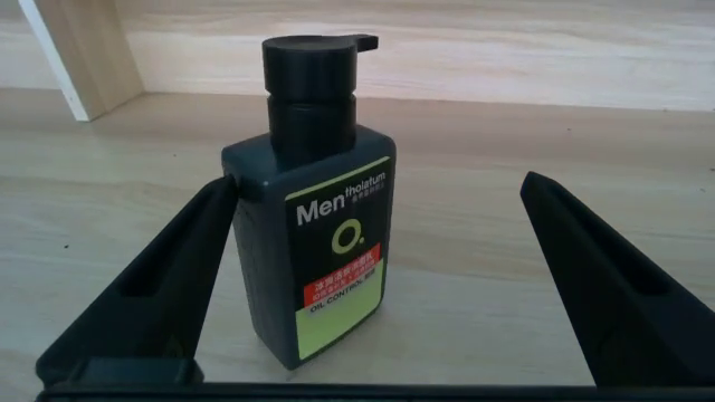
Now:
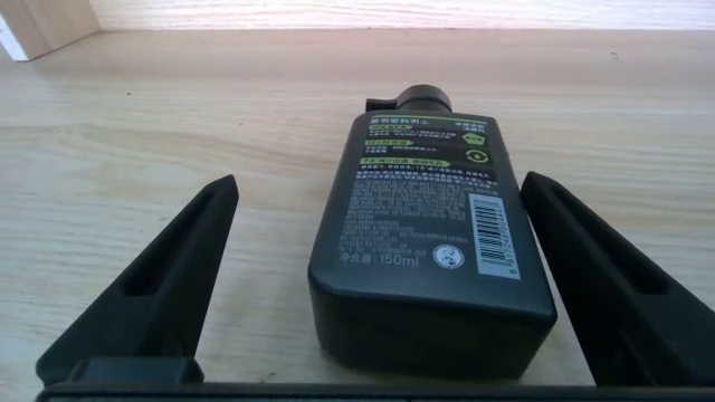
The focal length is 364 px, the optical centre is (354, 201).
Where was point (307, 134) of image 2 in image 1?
hidden
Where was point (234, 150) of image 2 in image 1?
hidden
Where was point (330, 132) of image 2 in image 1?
hidden
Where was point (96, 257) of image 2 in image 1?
hidden
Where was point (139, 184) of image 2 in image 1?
hidden
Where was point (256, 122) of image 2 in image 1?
hidden
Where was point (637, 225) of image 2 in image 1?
hidden
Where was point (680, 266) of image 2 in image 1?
hidden
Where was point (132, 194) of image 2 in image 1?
hidden
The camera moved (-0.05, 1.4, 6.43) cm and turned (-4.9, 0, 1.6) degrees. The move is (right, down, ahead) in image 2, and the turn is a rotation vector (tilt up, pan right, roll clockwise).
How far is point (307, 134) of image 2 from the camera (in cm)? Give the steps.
Match in image 1: hidden, so can't triangulate
Estimated depth ≈ 23.3 cm
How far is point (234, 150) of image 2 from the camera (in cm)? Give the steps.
Match in image 1: hidden, so can't triangulate
Estimated depth ≈ 21.9 cm
